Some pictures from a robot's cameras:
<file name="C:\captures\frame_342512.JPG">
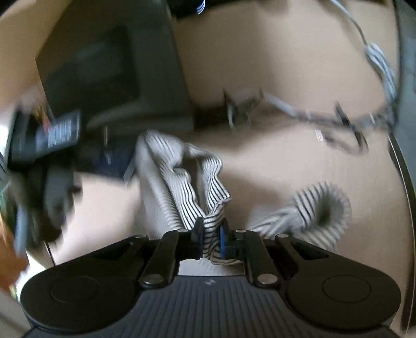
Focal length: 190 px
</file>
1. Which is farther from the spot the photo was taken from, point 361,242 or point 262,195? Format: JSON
{"answer": "point 262,195"}
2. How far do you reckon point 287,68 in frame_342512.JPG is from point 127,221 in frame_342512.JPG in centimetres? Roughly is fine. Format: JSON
{"answer_cm": 43}
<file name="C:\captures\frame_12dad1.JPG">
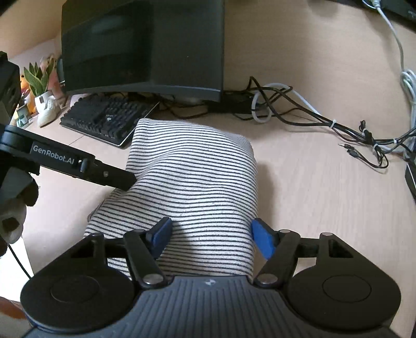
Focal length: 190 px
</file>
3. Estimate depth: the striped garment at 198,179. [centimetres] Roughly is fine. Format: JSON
{"answer_cm": 15}
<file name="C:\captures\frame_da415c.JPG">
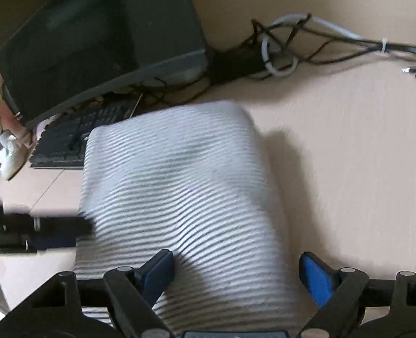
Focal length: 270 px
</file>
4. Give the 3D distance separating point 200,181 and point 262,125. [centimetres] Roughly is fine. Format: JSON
{"answer_cm": 17}
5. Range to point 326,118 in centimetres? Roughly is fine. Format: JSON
{"answer_cm": 26}
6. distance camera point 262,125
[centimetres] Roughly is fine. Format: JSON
{"answer_cm": 30}
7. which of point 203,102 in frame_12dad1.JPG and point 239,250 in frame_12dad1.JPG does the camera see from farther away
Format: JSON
{"answer": "point 203,102 in frame_12dad1.JPG"}
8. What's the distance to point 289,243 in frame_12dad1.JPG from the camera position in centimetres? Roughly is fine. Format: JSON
{"answer_cm": 8}
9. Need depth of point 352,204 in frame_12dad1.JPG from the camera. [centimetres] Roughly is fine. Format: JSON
{"answer_cm": 21}
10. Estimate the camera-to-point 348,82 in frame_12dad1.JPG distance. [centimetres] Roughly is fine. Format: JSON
{"answer_cm": 28}
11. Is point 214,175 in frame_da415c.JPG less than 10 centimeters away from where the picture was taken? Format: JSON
{"answer": false}
